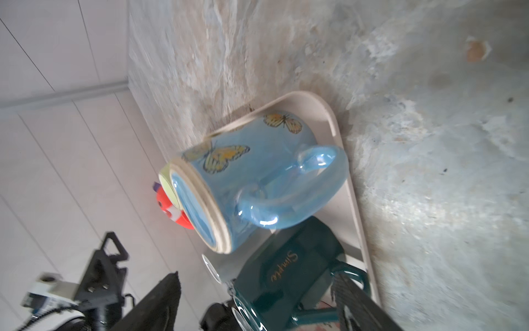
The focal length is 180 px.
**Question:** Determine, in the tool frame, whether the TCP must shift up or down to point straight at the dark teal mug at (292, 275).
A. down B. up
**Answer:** A

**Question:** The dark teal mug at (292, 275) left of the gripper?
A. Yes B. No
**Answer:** B

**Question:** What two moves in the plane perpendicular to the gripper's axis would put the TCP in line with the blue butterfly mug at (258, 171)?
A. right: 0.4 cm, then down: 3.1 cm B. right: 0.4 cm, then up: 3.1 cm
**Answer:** B

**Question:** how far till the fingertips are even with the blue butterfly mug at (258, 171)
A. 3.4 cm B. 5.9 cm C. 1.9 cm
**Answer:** B

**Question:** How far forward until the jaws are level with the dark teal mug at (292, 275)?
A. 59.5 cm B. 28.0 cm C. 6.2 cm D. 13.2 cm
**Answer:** C

